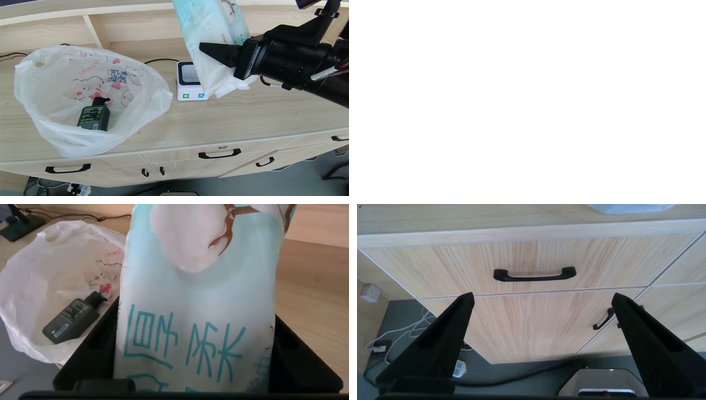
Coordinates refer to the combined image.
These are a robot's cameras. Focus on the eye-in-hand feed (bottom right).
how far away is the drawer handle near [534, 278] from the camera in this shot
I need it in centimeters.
27.8
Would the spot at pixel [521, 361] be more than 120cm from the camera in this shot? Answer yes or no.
No
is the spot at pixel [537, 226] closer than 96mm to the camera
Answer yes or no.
No
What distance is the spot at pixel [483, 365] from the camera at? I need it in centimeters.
94.8
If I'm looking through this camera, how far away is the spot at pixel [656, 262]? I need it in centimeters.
29.4
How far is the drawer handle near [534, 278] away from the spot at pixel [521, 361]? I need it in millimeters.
715
